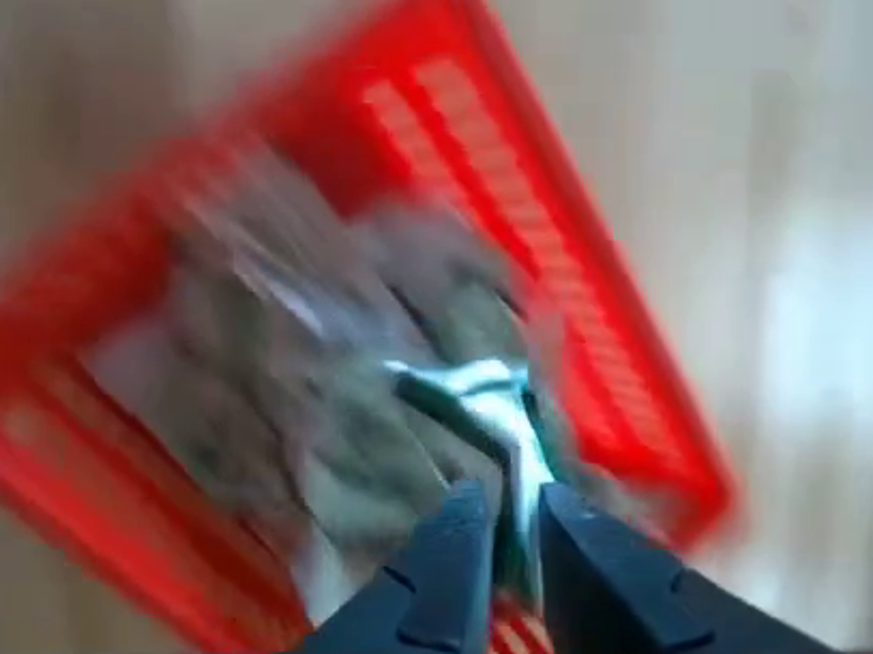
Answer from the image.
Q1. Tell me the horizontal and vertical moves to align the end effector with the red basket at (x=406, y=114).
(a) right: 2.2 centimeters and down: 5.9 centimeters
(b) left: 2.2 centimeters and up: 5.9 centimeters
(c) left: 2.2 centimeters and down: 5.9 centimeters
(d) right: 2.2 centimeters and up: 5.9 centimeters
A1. (b)

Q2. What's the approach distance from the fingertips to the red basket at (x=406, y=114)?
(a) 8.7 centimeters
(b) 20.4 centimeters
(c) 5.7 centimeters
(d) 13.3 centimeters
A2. (a)

